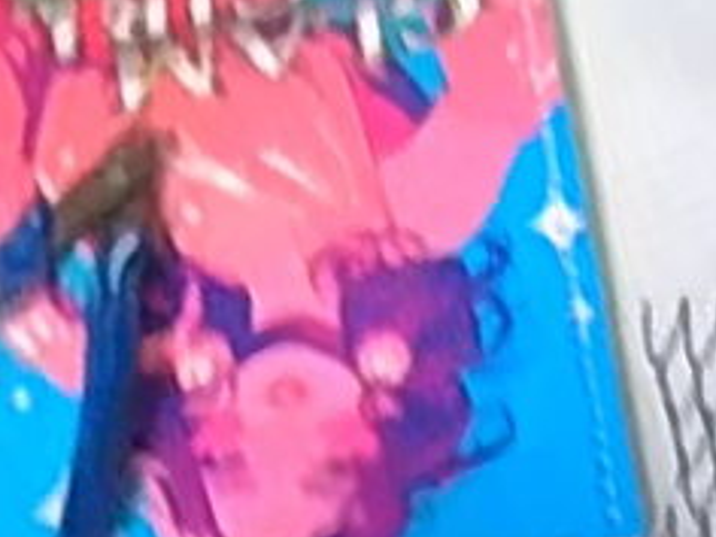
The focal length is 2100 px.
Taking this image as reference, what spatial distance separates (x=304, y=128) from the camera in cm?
50.2

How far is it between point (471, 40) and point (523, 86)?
19mm

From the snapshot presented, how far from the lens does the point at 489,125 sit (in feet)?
1.627

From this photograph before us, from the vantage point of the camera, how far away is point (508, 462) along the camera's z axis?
44.4cm

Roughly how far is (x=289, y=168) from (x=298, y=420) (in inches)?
2.67

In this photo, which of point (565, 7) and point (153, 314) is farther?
point (565, 7)

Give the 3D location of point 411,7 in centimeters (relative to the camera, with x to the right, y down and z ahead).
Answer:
(1.3, -6.5, 52.0)

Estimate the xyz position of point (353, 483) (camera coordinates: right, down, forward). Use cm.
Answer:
(-0.1, 4.5, 44.6)

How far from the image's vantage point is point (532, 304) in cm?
46.6

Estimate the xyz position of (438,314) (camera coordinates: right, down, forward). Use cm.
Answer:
(1.8, 1.0, 46.8)

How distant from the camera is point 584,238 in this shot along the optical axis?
1.553 feet

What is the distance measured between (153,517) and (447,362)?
0.071 m

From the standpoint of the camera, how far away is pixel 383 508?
1.451ft

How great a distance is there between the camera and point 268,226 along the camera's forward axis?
0.485m

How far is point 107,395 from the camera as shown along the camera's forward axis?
0.459 m

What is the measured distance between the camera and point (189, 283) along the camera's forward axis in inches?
18.79

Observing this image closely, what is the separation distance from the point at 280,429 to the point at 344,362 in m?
0.021

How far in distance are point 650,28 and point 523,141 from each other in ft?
0.169

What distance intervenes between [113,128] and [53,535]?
10.9 centimetres
